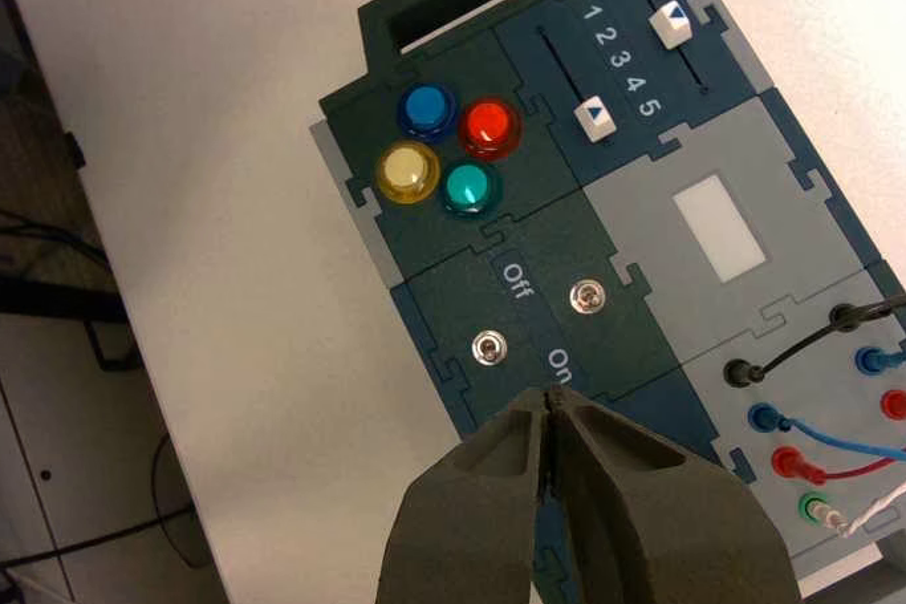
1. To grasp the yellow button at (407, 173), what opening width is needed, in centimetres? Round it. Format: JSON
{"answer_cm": 3}
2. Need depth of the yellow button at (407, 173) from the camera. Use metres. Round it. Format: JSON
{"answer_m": 0.28}
